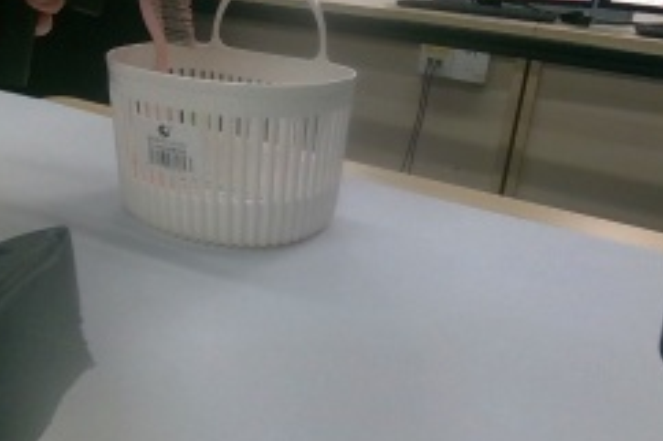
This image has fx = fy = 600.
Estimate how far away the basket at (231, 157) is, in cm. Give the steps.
Actual size ≈ 14.1 cm
Edge pixels: (113, 108), (349, 108)
Apparent size = 349 - 113 = 236 px
Distance = focal length · actual size / apparent size = 600 · 14.1 / 236 = 35.8 cm
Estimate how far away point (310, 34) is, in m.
1.63
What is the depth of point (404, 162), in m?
1.62
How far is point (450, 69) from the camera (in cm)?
147.8
